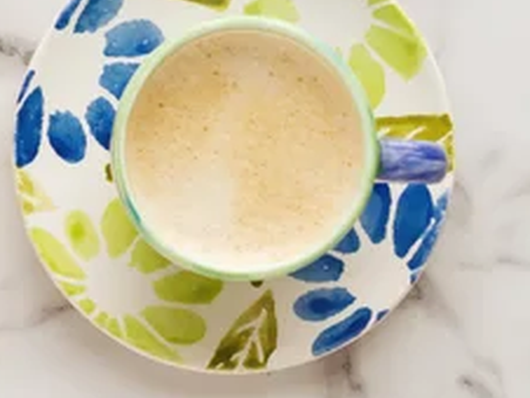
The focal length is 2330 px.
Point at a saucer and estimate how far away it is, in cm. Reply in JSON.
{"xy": [94, 202], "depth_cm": 63.6}
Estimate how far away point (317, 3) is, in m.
0.632
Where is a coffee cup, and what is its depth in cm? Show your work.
Position in the image: (252, 148)
Edge pixels: (111, 143), (446, 160)
Size in the image = sqrt((446 - 111)**2 + (160 - 143)**2) = 335 px
Physical size ~ 9.0 cm
Depth = focal length * physical size / size in the image = 2330 * 9.0 / 335 = 62.6 cm
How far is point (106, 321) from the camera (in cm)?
63.3
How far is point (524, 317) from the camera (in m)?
0.646
